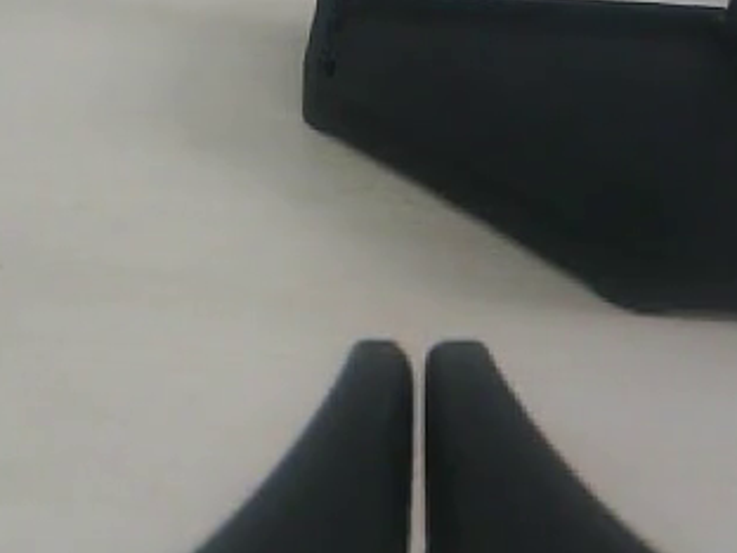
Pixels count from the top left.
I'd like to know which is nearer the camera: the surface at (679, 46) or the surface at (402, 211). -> the surface at (402, 211)
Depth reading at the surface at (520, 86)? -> 21.1 inches
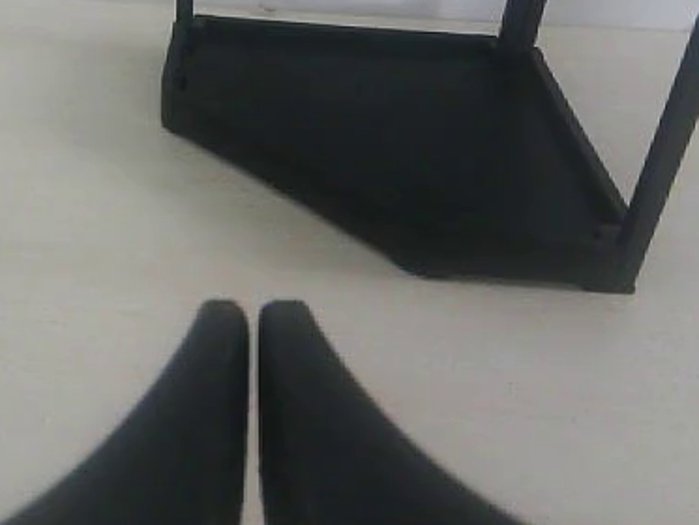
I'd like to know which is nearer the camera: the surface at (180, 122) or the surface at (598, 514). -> the surface at (598, 514)
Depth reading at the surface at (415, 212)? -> 17.4 inches
